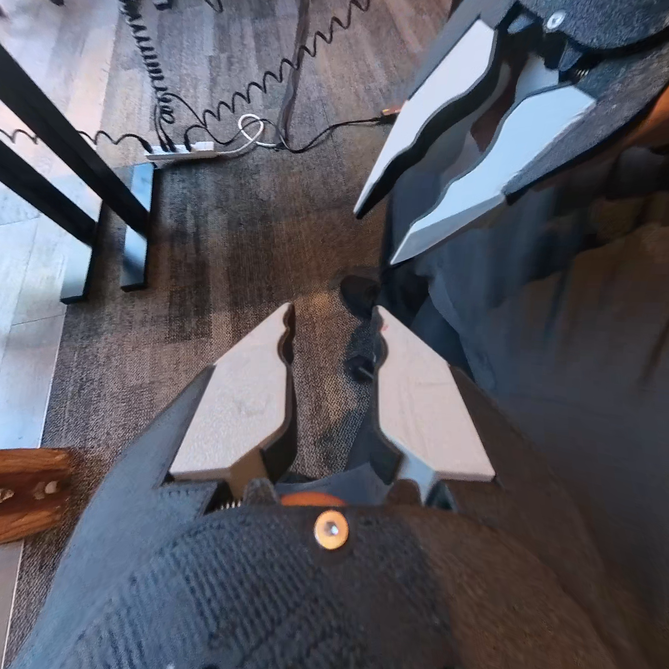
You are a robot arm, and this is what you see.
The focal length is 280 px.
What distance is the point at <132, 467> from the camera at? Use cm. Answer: Roughly 6 cm.
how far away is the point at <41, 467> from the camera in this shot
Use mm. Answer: Looks like 660 mm.
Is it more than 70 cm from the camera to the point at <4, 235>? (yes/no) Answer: Yes.
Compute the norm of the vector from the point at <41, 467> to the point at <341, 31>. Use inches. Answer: About 82 in, straight-line.
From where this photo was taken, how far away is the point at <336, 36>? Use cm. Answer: It's 137 cm away.
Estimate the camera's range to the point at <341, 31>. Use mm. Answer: 1383 mm from the camera.
